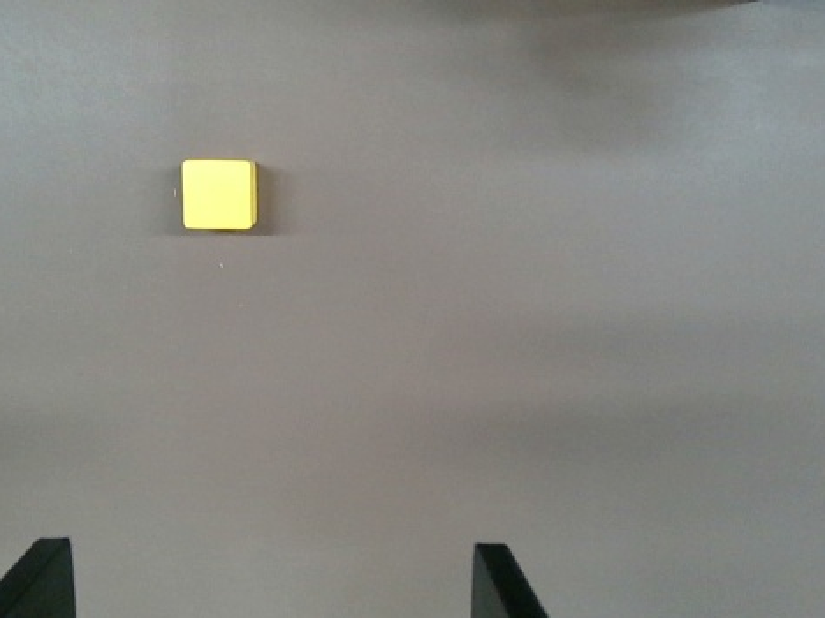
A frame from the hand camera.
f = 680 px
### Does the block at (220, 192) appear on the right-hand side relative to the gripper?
No.

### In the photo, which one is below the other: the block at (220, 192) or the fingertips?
The fingertips.

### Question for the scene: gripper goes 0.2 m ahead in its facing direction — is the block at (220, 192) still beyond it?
Yes.

